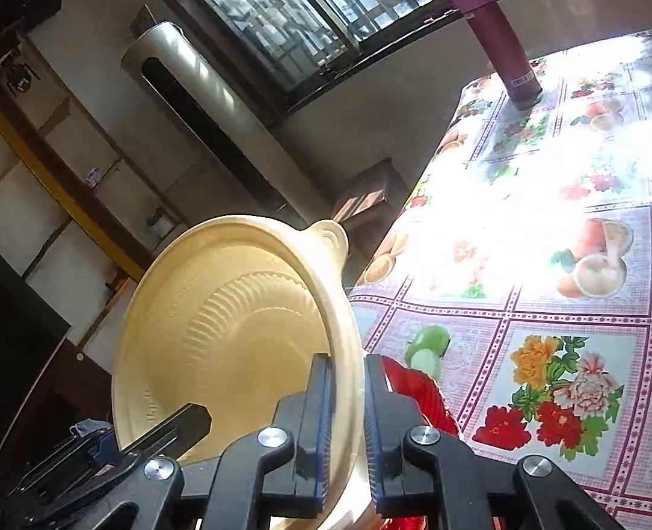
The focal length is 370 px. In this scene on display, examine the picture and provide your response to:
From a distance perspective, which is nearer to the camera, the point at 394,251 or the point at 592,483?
the point at 592,483

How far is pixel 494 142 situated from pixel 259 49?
1864 mm

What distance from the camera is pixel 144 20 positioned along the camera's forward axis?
1.60m

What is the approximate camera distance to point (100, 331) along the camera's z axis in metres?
1.77

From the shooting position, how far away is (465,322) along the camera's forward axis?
0.998 ft

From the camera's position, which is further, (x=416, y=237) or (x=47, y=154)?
(x=47, y=154)

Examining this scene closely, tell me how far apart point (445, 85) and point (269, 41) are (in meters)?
1.05

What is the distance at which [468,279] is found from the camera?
33.7 centimetres

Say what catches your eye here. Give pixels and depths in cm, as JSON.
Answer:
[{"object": "table", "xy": [603, 337], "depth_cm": 20.1}, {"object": "pale yellow ribbed bowl", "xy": [224, 337], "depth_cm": 17.5}]

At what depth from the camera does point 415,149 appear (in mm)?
1686

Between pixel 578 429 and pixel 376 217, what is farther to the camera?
pixel 376 217

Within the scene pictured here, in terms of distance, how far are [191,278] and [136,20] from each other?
2.31m

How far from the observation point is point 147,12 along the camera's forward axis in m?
1.57

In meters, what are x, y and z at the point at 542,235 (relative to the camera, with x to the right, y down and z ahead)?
(0.206, -0.029, 0.308)

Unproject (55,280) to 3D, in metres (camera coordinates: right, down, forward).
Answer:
(-1.480, 0.081, 1.615)

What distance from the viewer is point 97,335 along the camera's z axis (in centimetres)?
175.9

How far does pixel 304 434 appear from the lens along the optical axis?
3.13 inches

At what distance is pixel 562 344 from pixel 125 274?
208.9 cm
